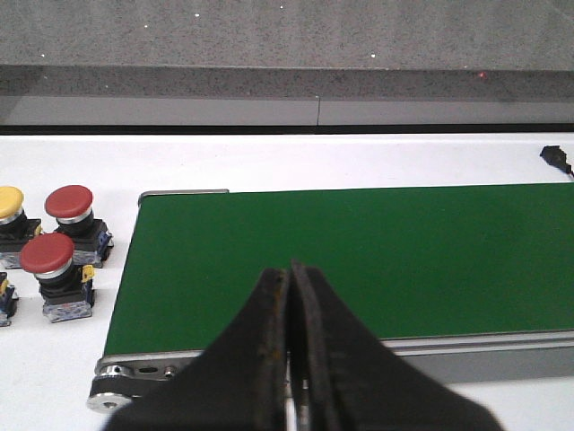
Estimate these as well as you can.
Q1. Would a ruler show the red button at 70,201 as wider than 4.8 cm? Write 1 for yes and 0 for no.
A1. 0

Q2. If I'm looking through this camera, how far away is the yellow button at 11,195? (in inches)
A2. approximately 14.8 in

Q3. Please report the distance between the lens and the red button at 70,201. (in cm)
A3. approximately 37.3 cm

